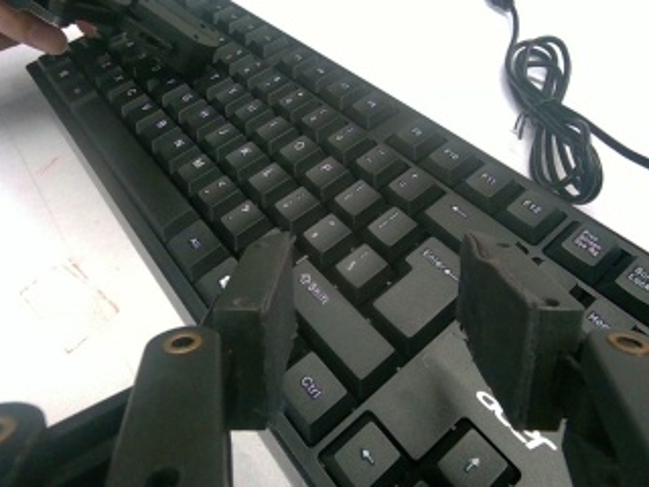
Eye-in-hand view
### Which one's nearer, the point at (617,350) or the point at (463,59)? Format: JSON
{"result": "point at (617,350)"}

### Camera distance of the point at (159,84) in millimeters? Format: JSON
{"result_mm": 233}

### How far away from the viewer does the point at (512,327) sit in millimeters? Format: JSON
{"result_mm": 76}

### Is it more than 60 millimetres from the camera to the point at (426,323)? Format: JSON
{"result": true}

### Could you check if the point at (568,376) is closer to the camera than 50 millimetres? Format: JSON
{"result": false}

### What depth would a depth sensor at the camera report for the point at (116,203) in millimeters? Format: JSON
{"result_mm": 193}

### I need the actual distance from the point at (159,84) to the point at (568,376), not the on-screen one. (in millimeters) Format: JSON
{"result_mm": 231}

